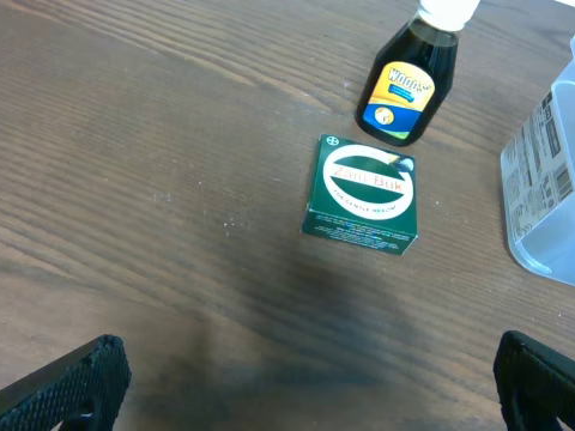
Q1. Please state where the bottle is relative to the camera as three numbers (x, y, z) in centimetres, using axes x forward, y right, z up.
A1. 24.9, 6.9, 8.6

